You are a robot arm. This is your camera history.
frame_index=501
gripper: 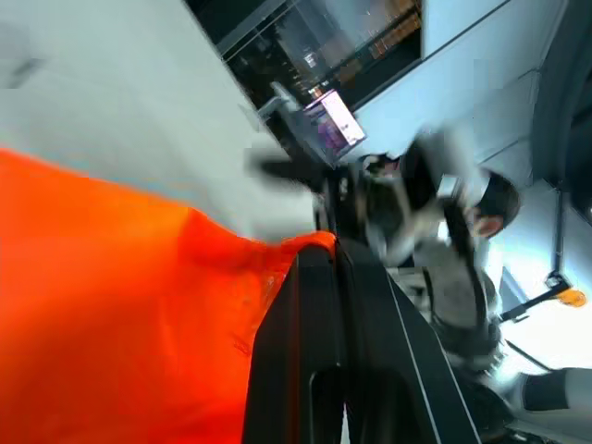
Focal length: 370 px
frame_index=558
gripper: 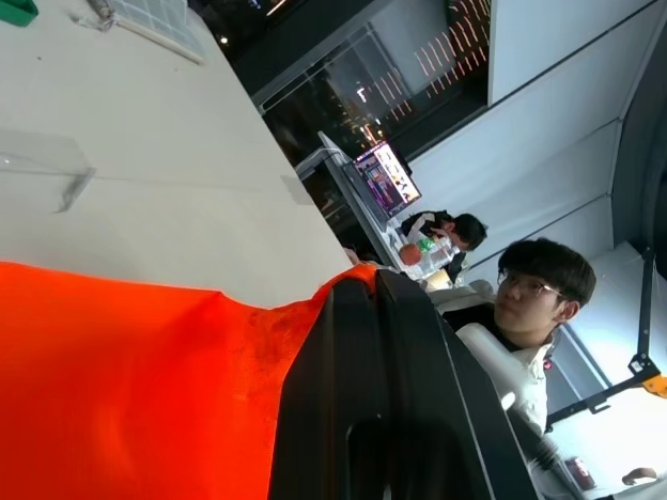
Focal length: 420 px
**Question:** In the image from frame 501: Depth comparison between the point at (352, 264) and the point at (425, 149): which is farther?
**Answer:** point at (425, 149)

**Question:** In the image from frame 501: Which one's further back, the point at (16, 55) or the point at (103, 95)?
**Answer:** point at (103, 95)

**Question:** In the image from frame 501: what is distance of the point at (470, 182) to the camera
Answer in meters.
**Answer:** 0.208

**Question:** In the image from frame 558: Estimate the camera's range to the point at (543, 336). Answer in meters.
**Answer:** 0.995

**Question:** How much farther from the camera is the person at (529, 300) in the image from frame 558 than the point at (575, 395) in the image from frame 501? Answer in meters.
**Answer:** 0.659

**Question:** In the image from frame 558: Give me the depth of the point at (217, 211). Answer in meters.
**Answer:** 0.408

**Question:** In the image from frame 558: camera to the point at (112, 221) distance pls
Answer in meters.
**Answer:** 0.267

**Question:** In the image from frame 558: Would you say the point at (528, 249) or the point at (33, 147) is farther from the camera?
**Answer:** point at (528, 249)

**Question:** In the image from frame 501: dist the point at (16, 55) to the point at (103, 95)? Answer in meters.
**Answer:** 0.065

